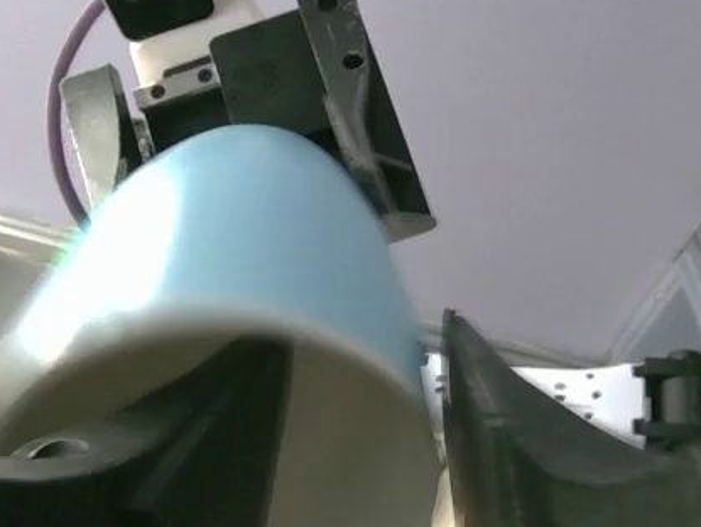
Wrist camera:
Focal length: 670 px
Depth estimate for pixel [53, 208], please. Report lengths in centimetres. 86.6 centimetres
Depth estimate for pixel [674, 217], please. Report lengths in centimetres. 75.7 centimetres
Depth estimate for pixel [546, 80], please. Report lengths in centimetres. 67.4 centimetres
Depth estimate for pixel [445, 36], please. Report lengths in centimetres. 66.0 centimetres
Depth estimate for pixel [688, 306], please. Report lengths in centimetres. 75.4 centimetres
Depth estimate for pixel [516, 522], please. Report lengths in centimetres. 5.5 centimetres
